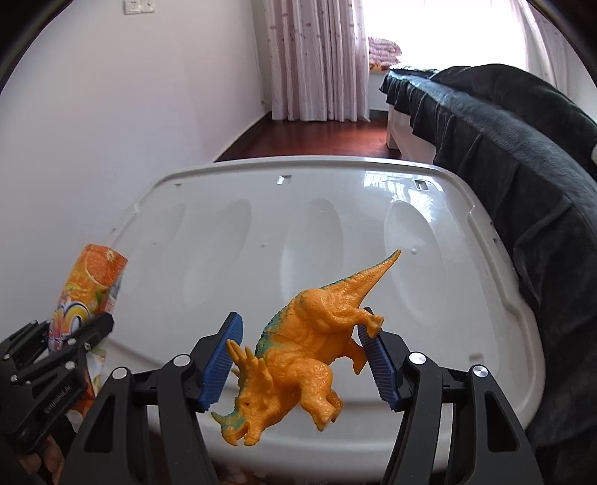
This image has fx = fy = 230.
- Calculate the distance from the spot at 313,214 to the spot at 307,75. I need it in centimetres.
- The real-world distance between the spot at 313,214 and the spot at 307,75 is approximately 172.1 centimetres.
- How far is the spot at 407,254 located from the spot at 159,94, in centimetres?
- Straight-line distance, the spot at 407,254 to the spot at 159,94: 96.7 centimetres.
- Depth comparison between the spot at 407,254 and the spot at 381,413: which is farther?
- Between the spot at 381,413 and the spot at 407,254, the one that lies farther from the camera is the spot at 407,254.
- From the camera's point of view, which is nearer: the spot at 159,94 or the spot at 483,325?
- Of the spot at 483,325 and the spot at 159,94, the one nearer the lens is the spot at 483,325.
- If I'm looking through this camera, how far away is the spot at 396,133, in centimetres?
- The distance between the camera and the spot at 396,133 comes out to 103.8 centimetres.
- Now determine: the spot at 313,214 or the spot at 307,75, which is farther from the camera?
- Measured from the camera, the farther of the spot at 313,214 and the spot at 307,75 is the spot at 307,75.
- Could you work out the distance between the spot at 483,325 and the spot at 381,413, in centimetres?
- Measured in 3D, the distance from the spot at 483,325 to the spot at 381,413 is 13.5 centimetres.
